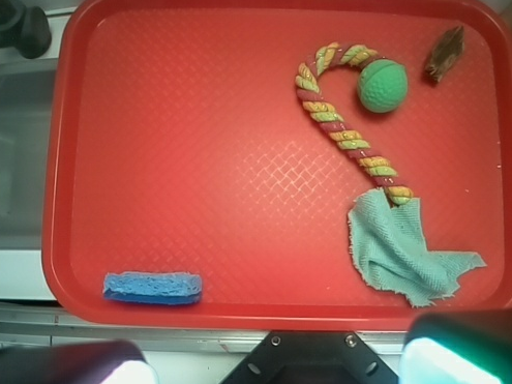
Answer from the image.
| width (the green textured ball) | 4.1 centimeters |
